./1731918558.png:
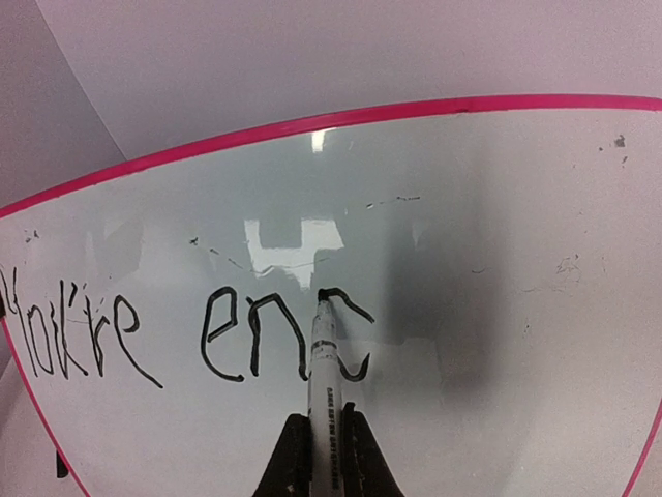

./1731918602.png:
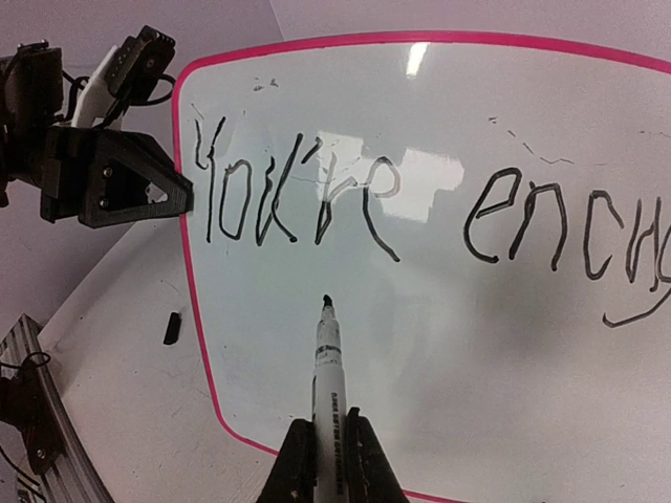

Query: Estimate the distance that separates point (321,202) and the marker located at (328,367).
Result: approx 101 mm
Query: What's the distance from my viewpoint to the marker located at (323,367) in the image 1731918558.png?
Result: 102 mm.
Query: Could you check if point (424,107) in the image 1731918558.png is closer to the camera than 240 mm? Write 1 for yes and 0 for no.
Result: 1
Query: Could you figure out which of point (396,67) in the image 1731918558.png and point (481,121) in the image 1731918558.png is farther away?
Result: Point (396,67) in the image 1731918558.png sits farther back.
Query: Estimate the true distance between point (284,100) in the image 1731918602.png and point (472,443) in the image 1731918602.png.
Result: That's roughly 229 mm.
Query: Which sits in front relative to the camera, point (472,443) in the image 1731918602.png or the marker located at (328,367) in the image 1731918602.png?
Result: The marker located at (328,367) in the image 1731918602.png, it seems.
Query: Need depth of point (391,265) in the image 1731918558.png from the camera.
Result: It's 130 mm away.
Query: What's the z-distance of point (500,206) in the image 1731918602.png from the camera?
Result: It's roughly 150 mm from the lens.
